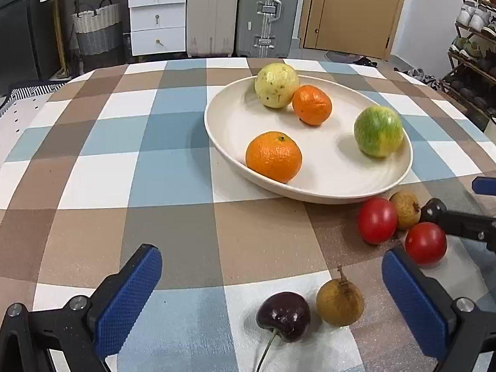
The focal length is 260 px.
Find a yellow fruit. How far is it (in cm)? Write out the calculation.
Position in the image: (277, 80)
Edges: (264, 106), (287, 64)
Span in the image = sqrt((287 - 264)**2 + (106 - 64)**2) = 48 px
Actual span ~ 5.8 cm
Distance from the camera = focal length * actual span / span in the image = 260 * 5.8 / 48 = 31.4 cm
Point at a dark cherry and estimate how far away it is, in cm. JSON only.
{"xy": [284, 316], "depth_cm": 13.0}
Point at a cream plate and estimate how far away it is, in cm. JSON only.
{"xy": [235, 125], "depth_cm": 28.8}
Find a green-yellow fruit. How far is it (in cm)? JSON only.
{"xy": [378, 132], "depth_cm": 24.9}
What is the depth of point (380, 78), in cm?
50.1
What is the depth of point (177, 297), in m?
0.15
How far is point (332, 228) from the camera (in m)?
0.21
